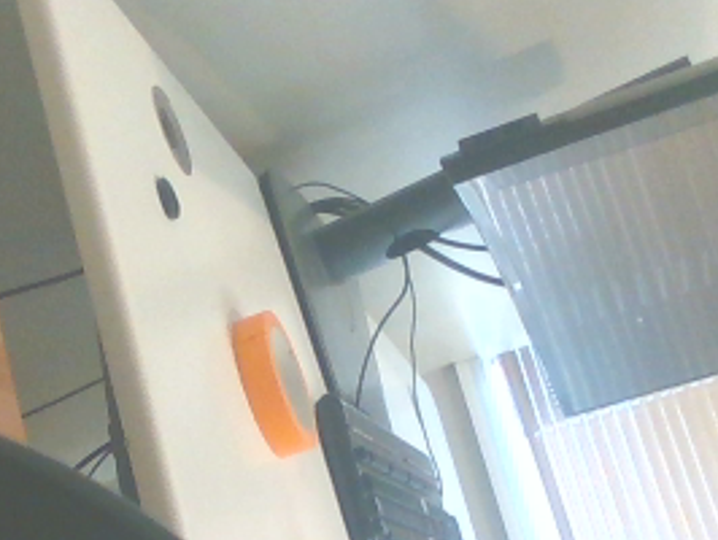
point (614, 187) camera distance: 1.4 metres
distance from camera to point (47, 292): 1.8 metres
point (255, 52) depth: 1.5 metres
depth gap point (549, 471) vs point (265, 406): 1.5 metres
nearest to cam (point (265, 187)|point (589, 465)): Point (265, 187)
